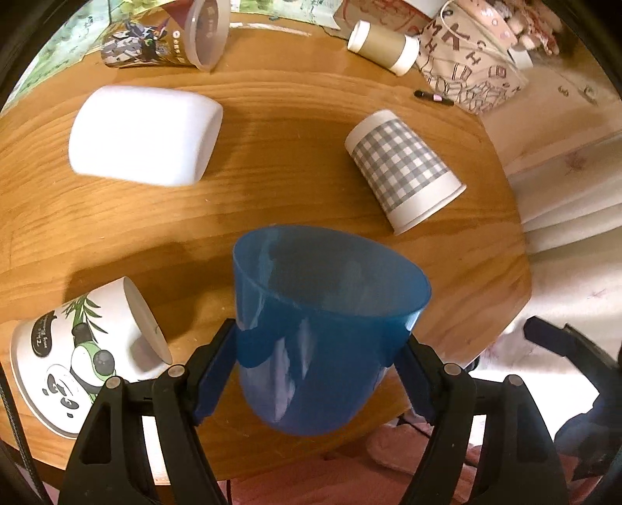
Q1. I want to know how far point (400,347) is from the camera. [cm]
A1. about 8.7 cm

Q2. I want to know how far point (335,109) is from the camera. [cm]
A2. about 19.8 cm

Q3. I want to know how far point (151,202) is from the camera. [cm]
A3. about 12.8 cm

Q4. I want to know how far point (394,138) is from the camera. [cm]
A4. about 14.5 cm

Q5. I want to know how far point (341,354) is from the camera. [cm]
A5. about 6.9 cm

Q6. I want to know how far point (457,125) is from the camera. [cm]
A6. about 29.8 cm

